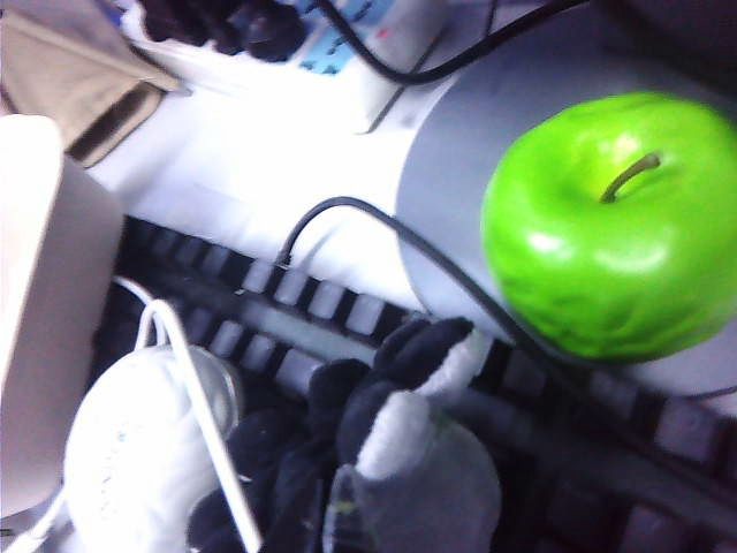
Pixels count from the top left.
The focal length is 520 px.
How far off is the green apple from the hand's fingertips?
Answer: Measured at the fingertips, my distance to the green apple is 9.9 centimetres.
